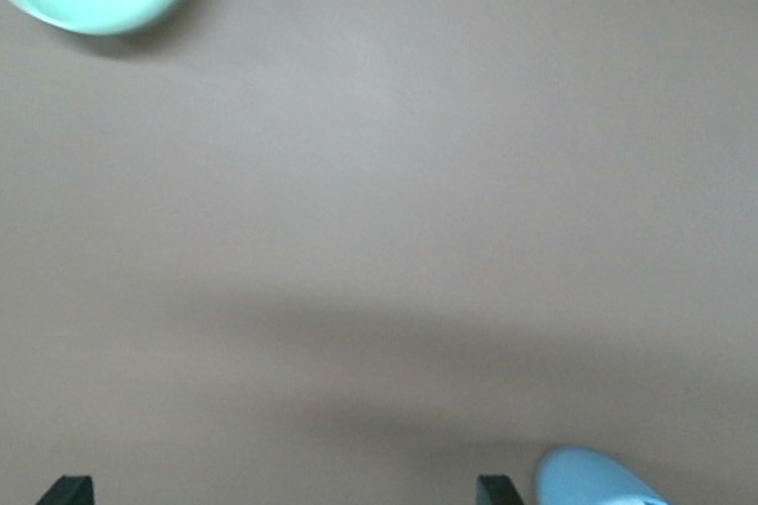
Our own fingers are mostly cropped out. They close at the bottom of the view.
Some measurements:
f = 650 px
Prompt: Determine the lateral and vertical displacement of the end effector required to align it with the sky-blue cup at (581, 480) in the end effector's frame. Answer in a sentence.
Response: It's 175 mm to the right and 114 mm down in the gripper's frame.

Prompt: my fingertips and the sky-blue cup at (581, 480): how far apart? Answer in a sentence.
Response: The Euclidean distance from the gripper fingertips to the sky-blue cup at (581, 480) is 324 mm.

